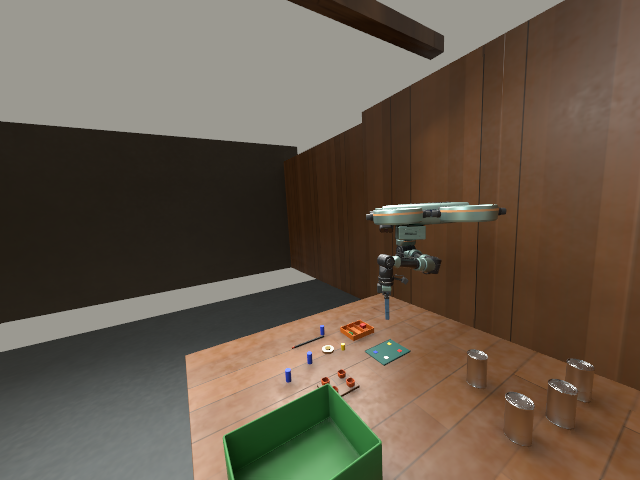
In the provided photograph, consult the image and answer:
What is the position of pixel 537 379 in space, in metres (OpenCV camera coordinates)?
(0.855, 0.549, 0.942)

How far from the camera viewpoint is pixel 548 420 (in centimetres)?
76.9

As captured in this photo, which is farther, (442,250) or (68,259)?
(68,259)

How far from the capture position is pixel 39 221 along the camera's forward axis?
13.285 feet

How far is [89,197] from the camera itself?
434.1 centimetres

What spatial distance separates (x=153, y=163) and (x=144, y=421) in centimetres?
456.3

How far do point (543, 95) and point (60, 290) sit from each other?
273.07 inches

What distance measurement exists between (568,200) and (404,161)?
142.8cm

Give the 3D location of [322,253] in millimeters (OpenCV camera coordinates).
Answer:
(52, 283, 5017)

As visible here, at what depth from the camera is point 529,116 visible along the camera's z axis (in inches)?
67.65

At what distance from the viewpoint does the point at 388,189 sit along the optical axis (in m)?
2.919

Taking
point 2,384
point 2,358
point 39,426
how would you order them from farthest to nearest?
point 2,358 > point 2,384 > point 39,426

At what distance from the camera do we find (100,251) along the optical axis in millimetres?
4485

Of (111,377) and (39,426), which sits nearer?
(39,426)

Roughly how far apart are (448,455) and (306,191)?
495.6 cm

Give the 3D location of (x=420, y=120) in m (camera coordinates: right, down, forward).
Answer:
(1.027, -1.221, 2.448)

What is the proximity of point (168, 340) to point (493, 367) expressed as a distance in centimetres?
348.6

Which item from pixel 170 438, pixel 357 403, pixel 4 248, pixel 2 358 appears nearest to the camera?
pixel 357 403

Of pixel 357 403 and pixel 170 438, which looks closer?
pixel 357 403

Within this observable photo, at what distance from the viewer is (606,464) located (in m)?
0.636

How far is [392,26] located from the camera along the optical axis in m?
1.916

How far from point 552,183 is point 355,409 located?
6.420 feet

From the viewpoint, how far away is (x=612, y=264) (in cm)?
146.9
